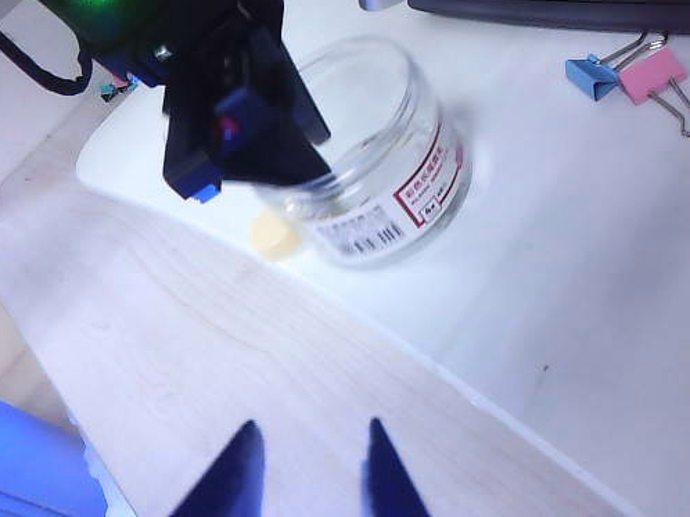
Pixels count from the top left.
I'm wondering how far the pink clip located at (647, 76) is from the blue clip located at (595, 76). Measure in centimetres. About 2.4 cm.
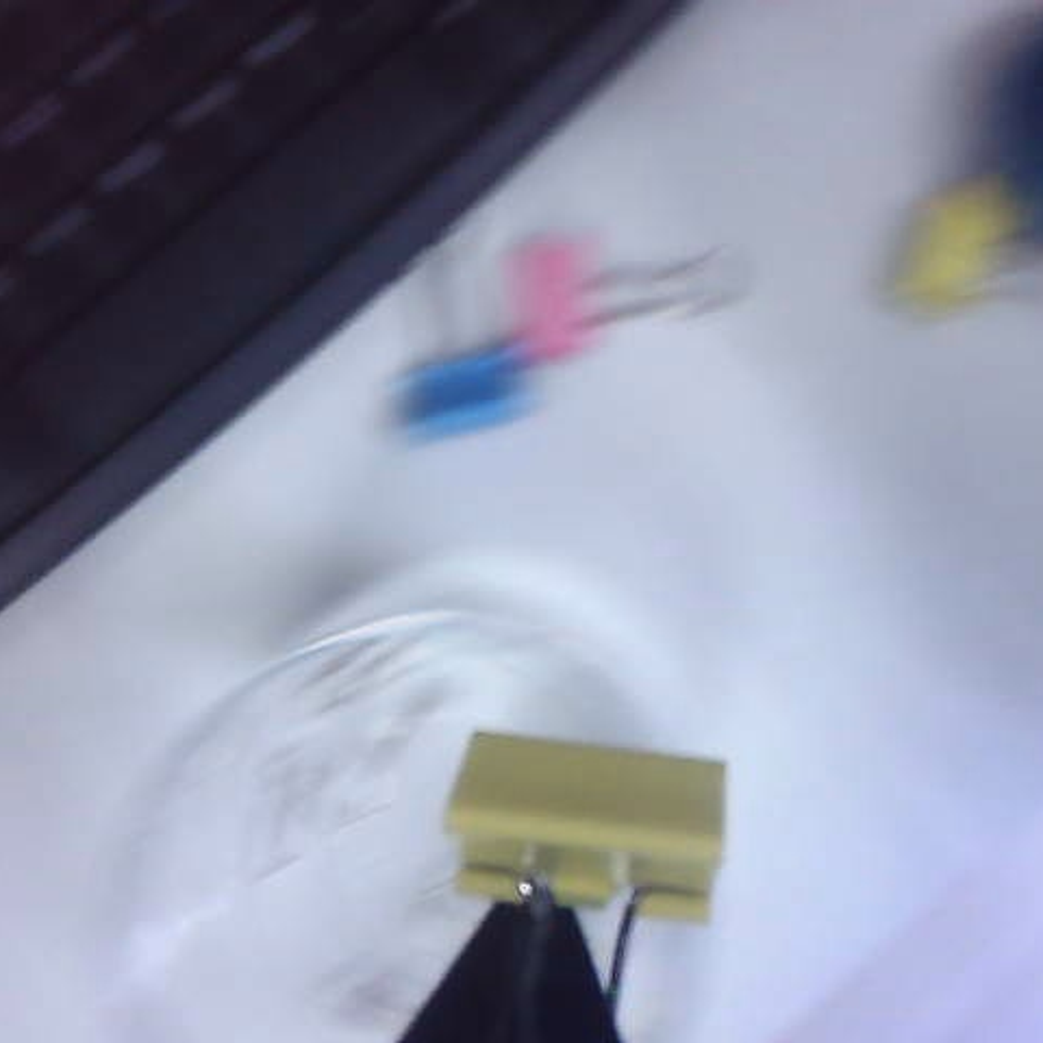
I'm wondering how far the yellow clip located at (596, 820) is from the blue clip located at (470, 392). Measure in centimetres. About 14.8 cm.
